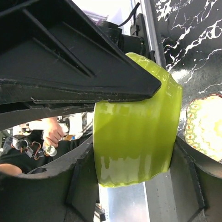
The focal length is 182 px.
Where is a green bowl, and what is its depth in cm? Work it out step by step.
Position in the image: (136, 143)
Opposite edges: (93, 115), (177, 129)
Size in the image = √((177 − 93)² + (129 − 115)²) = 85 px
True size ≈ 5.2 cm
Depth = focal length × true size ÷ size in the image = 182 × 5.2 ÷ 85 = 11.1 cm
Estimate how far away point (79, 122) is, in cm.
109.0
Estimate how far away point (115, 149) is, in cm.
10.5
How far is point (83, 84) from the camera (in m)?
0.09
